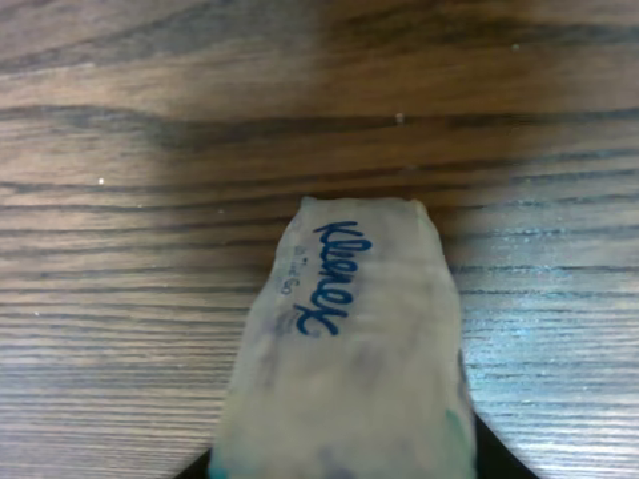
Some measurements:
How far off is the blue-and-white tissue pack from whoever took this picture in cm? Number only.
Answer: 5.5
